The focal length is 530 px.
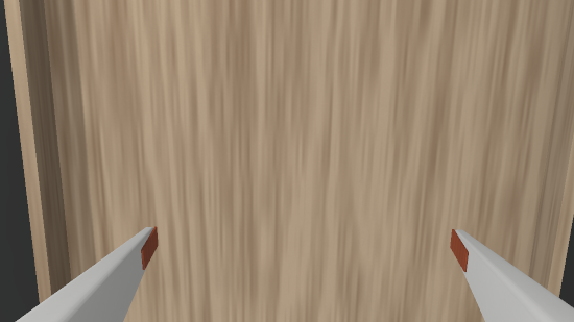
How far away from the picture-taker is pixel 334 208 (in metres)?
0.254

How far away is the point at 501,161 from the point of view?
0.244 meters

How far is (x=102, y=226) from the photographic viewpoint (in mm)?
261

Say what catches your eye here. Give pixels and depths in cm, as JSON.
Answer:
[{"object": "tray", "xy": [304, 148], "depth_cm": 24.6}]

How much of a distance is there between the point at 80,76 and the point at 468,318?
0.221 m

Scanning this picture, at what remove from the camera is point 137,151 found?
250mm

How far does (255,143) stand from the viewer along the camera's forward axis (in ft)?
0.810

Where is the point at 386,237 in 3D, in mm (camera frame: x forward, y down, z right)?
(256, 37, 49)

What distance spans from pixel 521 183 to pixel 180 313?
18.0 centimetres

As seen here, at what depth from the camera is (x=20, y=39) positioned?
0.219m

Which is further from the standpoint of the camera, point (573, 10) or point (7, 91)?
point (7, 91)

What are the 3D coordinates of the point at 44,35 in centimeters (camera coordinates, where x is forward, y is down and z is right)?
(23.6, -5.5, -10.6)

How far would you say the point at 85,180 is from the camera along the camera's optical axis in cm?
25.5

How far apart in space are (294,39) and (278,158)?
2.18 inches

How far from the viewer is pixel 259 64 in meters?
0.237

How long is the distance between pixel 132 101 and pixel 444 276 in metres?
0.172
